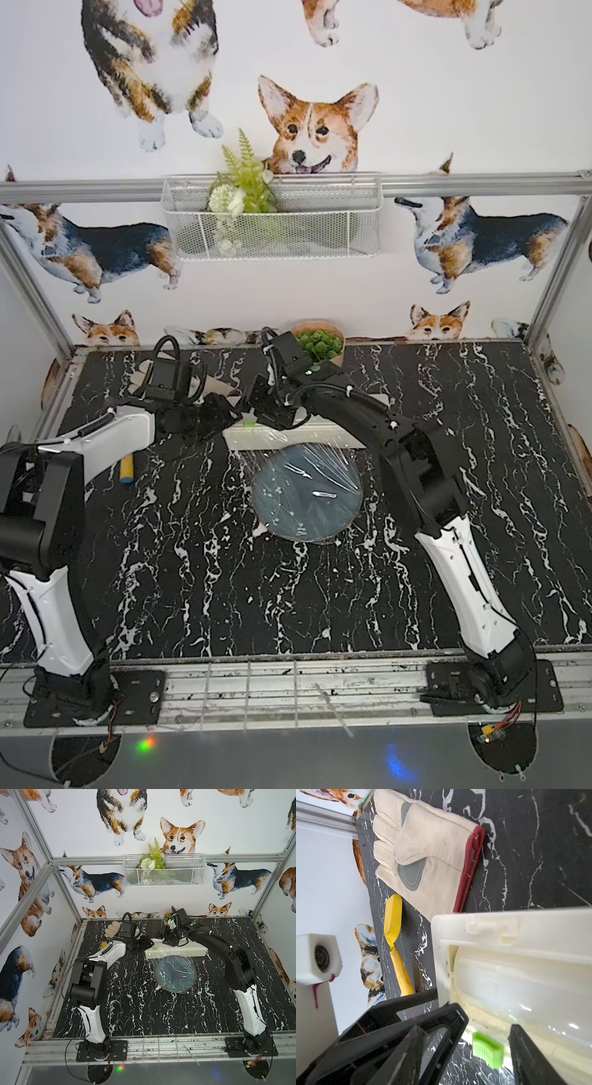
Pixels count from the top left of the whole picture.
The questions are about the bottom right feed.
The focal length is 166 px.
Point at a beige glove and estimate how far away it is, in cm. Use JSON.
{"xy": [427, 853], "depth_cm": 22.3}
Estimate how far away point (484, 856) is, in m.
0.174
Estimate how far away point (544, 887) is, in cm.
14.0
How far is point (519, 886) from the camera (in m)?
0.155
